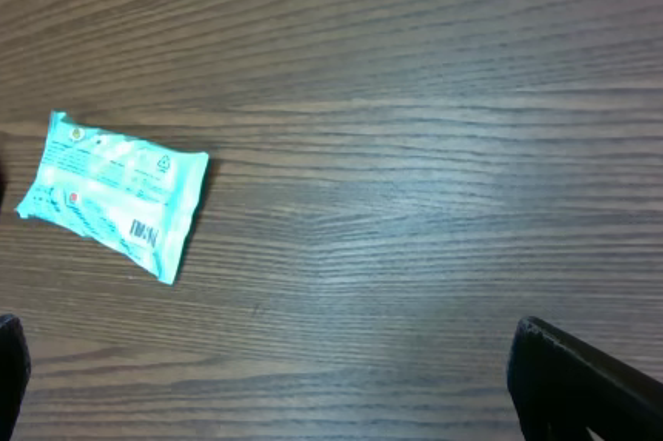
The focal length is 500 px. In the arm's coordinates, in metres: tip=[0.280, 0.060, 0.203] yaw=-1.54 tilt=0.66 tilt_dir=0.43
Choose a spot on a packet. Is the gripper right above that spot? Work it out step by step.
Packet: at (117, 185)
Going straight down, the gripper lands at: (370, 281)
Offset right in the image ≈ -0.162 m
Offset up in the image ≈ 0.059 m
Image right, in the arm's axes = (cos(yaw), sin(yaw)) = (cos(-1.54), sin(-1.54)) = (0.031, -1.000)
Image up, in the arm's axes = (-sin(yaw), cos(yaw)) = (1.000, 0.031)
Move = offset right × image right + offset up × image up = -0.162 × (0.031, -1.000) + 0.059 × (1.000, 0.031) = (0.054, 0.164) m
New position = tip + move = (0.280, 0.060) + (0.054, 0.164) = (0.334, 0.224) m
Distance to move = √(0.054² + 0.164²) = 0.173 m
Lined up (within 0.02 m)? 0.173 ≥ 0.02, so no
